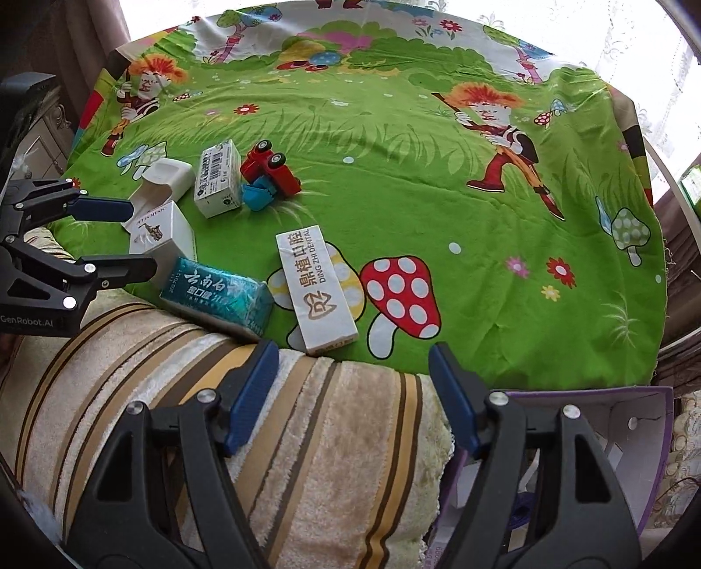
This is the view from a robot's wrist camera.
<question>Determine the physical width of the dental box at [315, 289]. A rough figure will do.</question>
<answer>Around 3 centimeters</answer>
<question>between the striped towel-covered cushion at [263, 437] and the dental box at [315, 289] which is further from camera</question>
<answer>The dental box</answer>
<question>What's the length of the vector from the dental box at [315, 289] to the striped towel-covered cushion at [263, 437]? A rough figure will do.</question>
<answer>Around 9 centimeters</answer>
